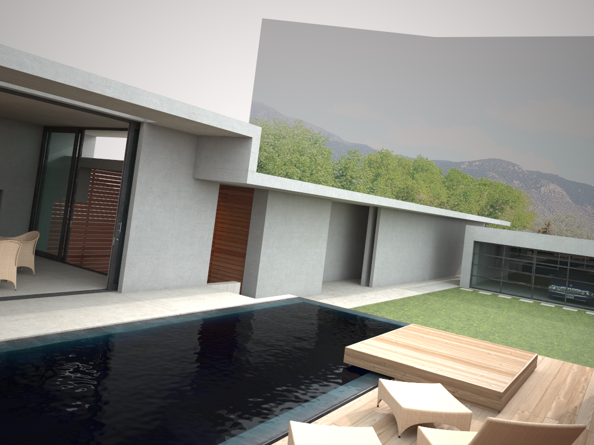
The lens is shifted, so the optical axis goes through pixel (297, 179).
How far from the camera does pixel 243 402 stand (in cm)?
521

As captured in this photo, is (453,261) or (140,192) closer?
(140,192)

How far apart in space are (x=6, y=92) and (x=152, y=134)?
8.82ft

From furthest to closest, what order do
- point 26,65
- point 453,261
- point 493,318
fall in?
point 453,261
point 493,318
point 26,65

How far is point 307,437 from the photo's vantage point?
13.0ft

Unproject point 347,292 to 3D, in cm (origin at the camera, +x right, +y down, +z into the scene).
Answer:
(168, 374, 1700)

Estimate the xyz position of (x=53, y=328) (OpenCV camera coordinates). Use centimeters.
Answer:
(-328, 201, 691)

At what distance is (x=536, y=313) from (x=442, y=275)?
314 inches

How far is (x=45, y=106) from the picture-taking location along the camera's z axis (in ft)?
30.7

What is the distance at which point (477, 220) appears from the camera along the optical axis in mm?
24711

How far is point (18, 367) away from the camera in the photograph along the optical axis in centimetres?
538

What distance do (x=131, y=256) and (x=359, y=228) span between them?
41.2ft

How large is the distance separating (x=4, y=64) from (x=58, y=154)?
22.8 feet

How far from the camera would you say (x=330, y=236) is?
19.0 metres

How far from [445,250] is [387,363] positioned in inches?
803

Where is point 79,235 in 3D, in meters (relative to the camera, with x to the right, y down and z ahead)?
(-6.21, 1.60, 14.66)

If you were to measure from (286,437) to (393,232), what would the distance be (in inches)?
635

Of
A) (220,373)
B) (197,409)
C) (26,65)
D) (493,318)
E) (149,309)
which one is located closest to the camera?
(197,409)

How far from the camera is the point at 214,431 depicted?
14.7 ft

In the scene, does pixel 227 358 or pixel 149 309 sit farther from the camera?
pixel 149 309

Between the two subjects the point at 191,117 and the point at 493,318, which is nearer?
the point at 191,117

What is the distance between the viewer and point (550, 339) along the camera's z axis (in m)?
13.4

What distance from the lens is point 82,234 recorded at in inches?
580
